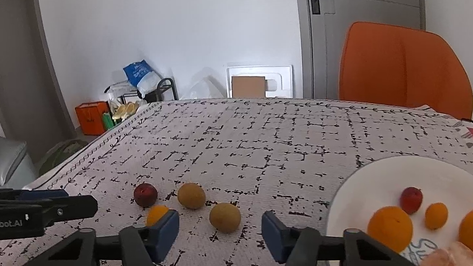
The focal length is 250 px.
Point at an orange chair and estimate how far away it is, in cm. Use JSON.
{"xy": [403, 68], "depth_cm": 53.3}
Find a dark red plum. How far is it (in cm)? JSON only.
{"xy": [145, 195], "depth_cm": 24.5}
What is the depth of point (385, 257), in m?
0.063
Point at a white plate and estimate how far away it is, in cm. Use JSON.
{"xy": [376, 180], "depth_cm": 19.0}
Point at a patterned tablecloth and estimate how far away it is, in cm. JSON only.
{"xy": [245, 144], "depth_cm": 32.7}
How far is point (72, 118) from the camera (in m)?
2.405
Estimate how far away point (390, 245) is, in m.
0.137
